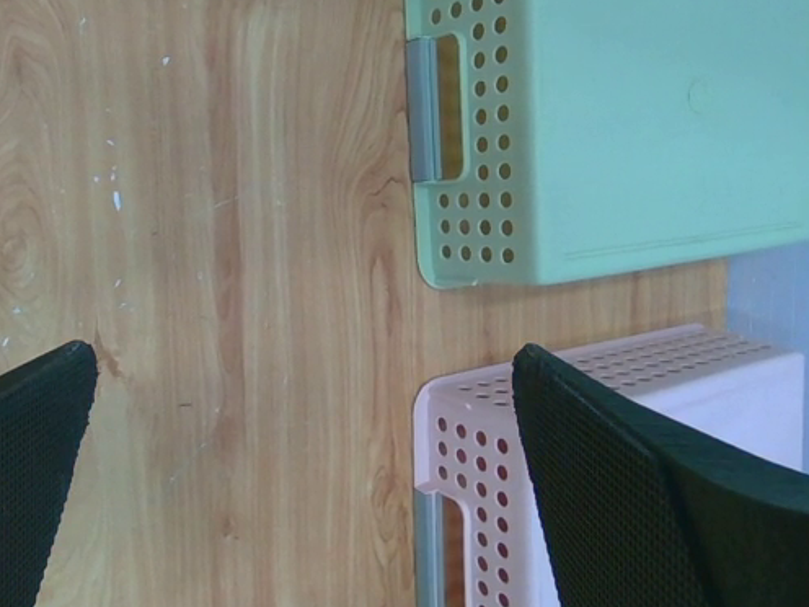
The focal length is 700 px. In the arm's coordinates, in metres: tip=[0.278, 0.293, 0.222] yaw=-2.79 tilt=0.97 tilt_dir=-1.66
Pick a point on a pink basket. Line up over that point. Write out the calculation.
Pink basket: at (708, 377)
Where the gripper would land: (84, 299)
Error right in the picture ≈ 0.355 m
Error up in the picture ≈ -0.056 m
Picture right, in the arm's axes = (cos(yaw), sin(yaw)) = (cos(-2.79), sin(-2.79)) = (-0.939, -0.344)
Picture up, in the arm's axes = (-sin(yaw), cos(yaw)) = (0.344, -0.939)
Move = error right × picture right + error up × picture up = 0.355 × (-0.939, -0.344) + (-0.056) × (0.344, -0.939) = (-0.353, -0.070) m
Target = tip + move = (0.278, 0.293) + (-0.353, -0.070) = (-0.075, 0.223) m
Distance to move = √((-0.353)² + (-0.070)²) = 0.360 m
Already lined up (within 0.02 m)? 0.360 ≥ 0.02, so no
